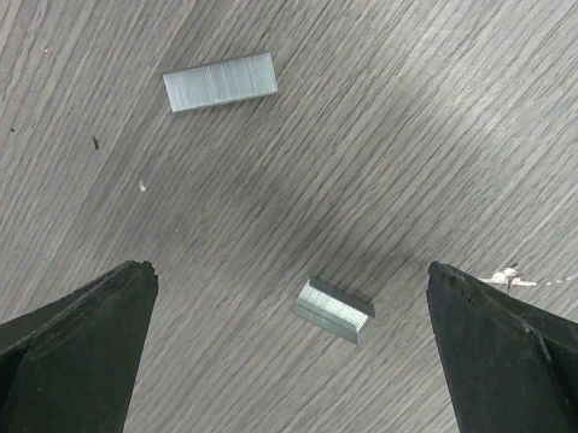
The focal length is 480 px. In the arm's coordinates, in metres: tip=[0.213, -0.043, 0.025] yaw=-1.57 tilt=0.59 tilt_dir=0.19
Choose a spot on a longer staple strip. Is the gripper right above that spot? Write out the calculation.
Longer staple strip: pixel (234, 80)
Where the gripper would land: (293, 256)
Offset right in the picture ≈ -0.017 m
Offset up in the picture ≈ 0.058 m
Picture right, in the arm's axes = (cos(yaw), sin(yaw)) = (cos(-1.57), sin(-1.57)) = (0.001, -1.000)
Picture up, in the arm's axes = (-sin(yaw), cos(yaw)) = (1.000, 0.001)
Move = offset right × picture right + offset up × picture up = -0.017 × (0.001, -1.000) + 0.058 × (1.000, 0.001) = (0.058, 0.017) m
New position = tip + move = (0.213, -0.043) + (0.058, 0.017) = (0.271, -0.026) m
Length of the move = √(0.058² + 0.017²) = 0.060 m
Lined up (within 0.02 m)? 0.060 ≥ 0.02, so no
